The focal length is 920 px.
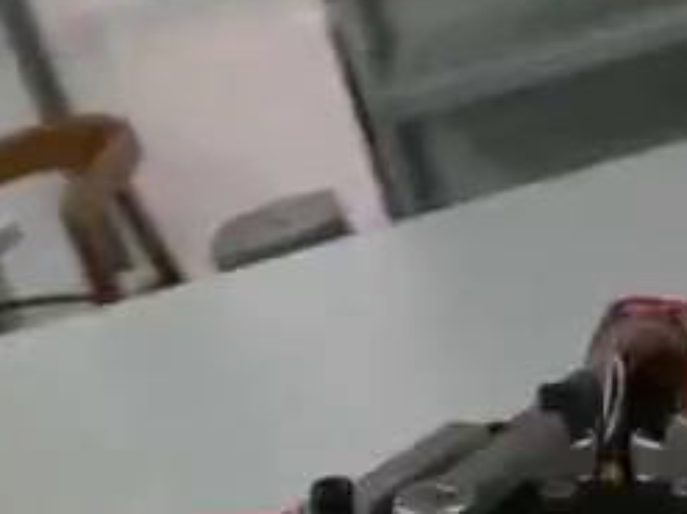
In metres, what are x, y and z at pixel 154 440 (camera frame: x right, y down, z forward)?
(-0.089, 0.090, 0.497)

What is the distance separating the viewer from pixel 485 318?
48.8 centimetres

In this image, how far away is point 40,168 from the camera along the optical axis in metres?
1.849

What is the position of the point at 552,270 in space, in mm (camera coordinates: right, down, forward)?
(118, 8, 511)

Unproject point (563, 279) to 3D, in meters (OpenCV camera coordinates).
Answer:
(0.121, 0.013, 0.496)

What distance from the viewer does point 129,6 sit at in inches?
75.40

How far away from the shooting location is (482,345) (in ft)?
1.516

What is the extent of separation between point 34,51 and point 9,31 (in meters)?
0.056

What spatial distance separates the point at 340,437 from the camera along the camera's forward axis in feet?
1.430

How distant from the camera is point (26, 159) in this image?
1847 millimetres

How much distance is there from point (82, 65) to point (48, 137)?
0.221 meters

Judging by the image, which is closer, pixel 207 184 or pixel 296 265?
pixel 296 265

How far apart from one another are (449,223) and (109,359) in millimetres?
228

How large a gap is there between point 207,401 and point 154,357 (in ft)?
0.298

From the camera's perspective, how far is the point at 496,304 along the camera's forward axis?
497 millimetres

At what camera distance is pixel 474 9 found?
1.612 metres

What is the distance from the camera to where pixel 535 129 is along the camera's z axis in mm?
1654

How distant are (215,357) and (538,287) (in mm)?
192

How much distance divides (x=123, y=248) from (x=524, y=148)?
84.3cm
